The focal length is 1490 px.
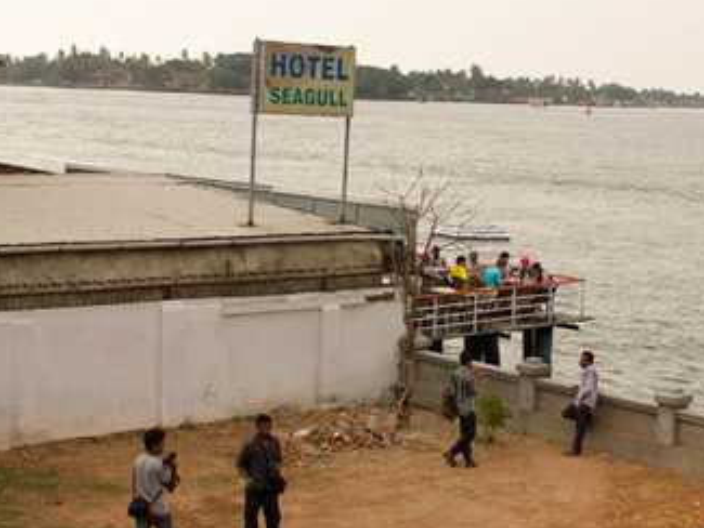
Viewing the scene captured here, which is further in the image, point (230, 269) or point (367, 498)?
point (230, 269)

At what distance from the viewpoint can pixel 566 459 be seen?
72.7 feet

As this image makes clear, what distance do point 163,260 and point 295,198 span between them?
11845 millimetres

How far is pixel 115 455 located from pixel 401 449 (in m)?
4.29

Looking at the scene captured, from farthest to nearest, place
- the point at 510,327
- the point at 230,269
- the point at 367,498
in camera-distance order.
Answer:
the point at 510,327 → the point at 230,269 → the point at 367,498

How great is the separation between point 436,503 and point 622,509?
250cm

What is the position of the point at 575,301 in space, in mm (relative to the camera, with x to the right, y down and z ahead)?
(8192, 1393, 55211)

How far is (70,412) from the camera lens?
21.0m

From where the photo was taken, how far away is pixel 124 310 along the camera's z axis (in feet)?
70.5

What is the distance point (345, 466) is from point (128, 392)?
335cm

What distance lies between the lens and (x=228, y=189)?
104ft

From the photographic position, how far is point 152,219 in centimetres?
2447

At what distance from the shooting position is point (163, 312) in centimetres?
2185

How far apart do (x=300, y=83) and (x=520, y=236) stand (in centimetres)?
5262

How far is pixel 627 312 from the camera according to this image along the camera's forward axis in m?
54.9

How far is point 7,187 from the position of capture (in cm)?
2683

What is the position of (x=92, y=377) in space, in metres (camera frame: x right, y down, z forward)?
(-3.72, 1.63, 21.20)

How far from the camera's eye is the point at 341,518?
18518mm

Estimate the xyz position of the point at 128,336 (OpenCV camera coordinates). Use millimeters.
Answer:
(-3239, 1054, 21533)

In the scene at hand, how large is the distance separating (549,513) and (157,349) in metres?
6.26

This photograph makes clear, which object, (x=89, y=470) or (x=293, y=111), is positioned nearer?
(x=89, y=470)

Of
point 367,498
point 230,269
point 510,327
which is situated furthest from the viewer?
point 510,327

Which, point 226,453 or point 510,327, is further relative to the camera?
point 510,327
